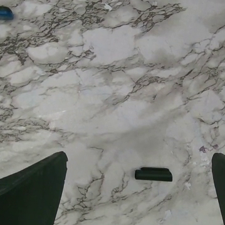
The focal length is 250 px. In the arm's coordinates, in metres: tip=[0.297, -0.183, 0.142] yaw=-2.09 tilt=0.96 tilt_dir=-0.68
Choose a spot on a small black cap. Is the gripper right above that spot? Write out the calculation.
Small black cap: at (153, 173)
Spot straight below the gripper: (118, 152)
Gap right in the image ≈ 0.039 m
Gap up in the image ≈ -0.025 m
Image right, in the arm's axes = (cos(yaw), sin(yaw)) = (cos(-2.09), sin(-2.09)) = (-0.496, -0.868)
Image up, in the arm's axes = (-sin(yaw), cos(yaw)) = (0.868, -0.496)
Move = gap right × image right + gap up × image up = 0.039 × (-0.496, -0.868) + (-0.025) × (0.868, -0.496) = (-0.041, -0.021) m
Target = tip + move = (0.297, -0.183) + (-0.041, -0.021) = (0.256, -0.204) m
Length of the move = √((-0.041)² + (-0.021)²) = 0.046 m
Lined up (within 0.02 m)? 0.046 ≥ 0.02, so no
